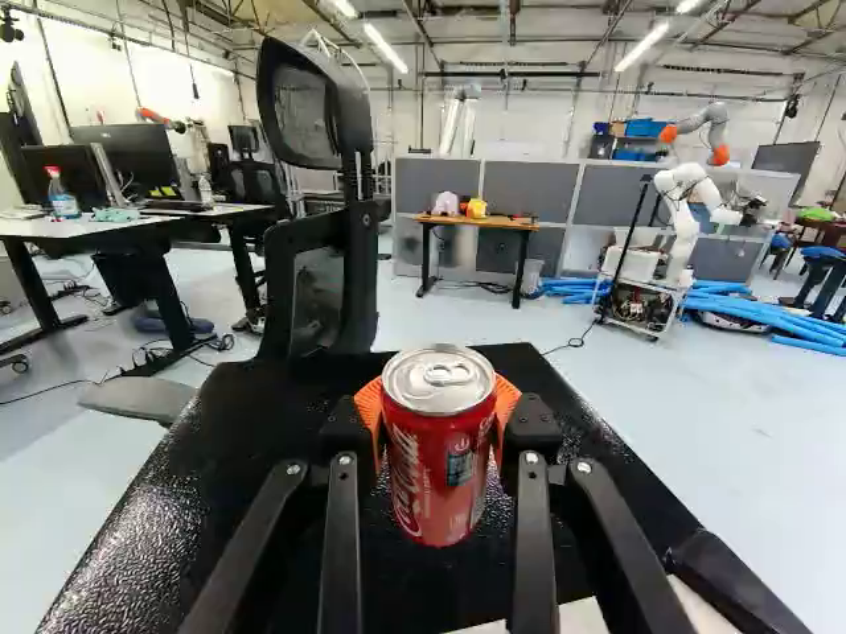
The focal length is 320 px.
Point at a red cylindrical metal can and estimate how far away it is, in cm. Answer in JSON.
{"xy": [439, 399], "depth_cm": 14.4}
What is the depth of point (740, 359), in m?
2.191
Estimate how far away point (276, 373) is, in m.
0.418
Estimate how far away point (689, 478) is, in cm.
129.4
